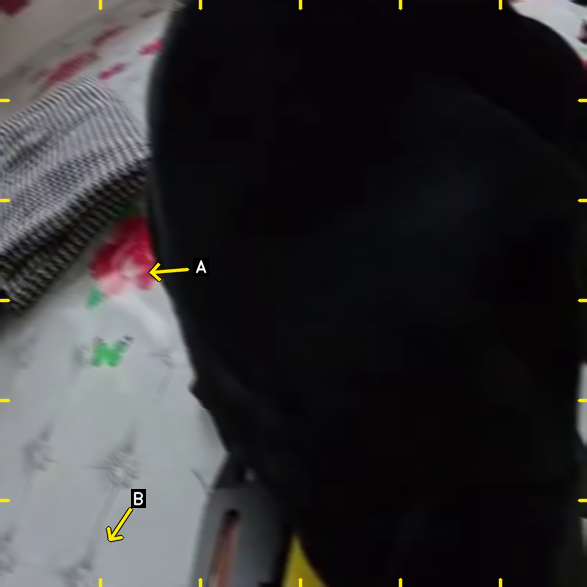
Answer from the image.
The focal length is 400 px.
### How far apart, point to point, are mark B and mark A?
271 mm

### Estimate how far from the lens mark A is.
452 mm

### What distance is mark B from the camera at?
298 mm

